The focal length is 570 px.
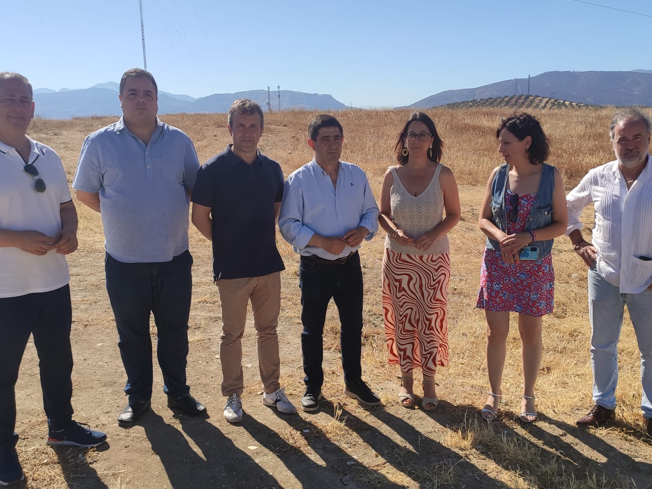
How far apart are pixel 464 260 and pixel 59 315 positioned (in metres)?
6.07

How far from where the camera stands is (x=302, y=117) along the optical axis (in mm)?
29670

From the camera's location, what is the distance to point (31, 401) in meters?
4.03

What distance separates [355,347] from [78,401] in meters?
2.04

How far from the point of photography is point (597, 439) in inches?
137

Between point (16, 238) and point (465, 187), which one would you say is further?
point (465, 187)

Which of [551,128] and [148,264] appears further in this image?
[551,128]

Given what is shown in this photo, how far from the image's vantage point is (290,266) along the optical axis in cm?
776

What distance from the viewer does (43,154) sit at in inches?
126

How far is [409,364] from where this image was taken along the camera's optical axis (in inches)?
156

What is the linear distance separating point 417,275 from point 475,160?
14476 millimetres

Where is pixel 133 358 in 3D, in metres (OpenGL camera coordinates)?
(-1.26, -0.75, -3.72)

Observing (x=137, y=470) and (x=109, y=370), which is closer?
(x=137, y=470)

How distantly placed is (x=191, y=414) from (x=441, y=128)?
73.3 ft

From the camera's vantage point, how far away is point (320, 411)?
155 inches

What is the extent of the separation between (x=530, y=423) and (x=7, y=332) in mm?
3216

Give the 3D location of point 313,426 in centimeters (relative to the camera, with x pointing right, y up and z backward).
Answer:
(-8, -122, -372)

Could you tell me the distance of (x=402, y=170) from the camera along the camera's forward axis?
381cm

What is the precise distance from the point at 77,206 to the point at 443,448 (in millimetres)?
9837

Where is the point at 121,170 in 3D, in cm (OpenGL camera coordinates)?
(-121, 43, -343)

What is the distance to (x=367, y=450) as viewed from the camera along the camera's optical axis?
3.44m

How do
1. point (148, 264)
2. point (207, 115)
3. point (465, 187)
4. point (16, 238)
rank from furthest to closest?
point (207, 115) → point (465, 187) → point (148, 264) → point (16, 238)

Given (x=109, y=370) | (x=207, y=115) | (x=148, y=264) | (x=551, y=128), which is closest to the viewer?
(x=148, y=264)
